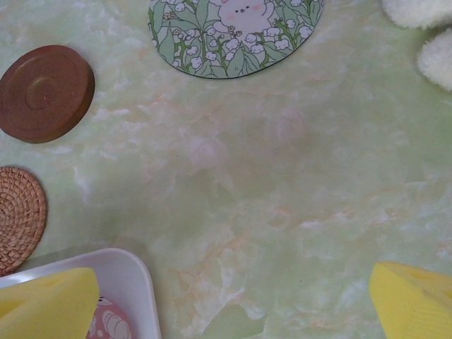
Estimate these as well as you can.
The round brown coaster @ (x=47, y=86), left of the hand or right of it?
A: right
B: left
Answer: B
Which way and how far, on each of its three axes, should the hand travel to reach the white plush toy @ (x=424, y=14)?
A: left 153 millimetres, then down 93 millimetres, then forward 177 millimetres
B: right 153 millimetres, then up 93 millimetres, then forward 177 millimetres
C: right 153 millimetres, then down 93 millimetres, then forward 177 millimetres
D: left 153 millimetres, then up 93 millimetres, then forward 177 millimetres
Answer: B
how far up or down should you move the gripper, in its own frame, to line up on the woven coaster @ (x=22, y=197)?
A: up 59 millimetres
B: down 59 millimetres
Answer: B
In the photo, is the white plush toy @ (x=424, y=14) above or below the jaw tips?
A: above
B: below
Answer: A
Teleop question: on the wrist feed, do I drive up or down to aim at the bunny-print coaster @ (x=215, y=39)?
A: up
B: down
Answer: A
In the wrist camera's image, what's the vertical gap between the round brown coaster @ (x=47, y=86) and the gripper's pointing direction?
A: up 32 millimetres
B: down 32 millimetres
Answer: A
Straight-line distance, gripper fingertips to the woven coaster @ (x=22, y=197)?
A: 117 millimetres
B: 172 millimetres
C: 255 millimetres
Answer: C
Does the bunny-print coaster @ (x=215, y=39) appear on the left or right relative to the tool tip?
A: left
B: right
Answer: A
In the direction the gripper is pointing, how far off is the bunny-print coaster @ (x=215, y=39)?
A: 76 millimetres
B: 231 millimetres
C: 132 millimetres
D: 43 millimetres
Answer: B
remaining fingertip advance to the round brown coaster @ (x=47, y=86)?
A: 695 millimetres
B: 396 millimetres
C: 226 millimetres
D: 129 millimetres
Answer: C
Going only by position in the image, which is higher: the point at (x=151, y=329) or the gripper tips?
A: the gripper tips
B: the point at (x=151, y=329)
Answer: A
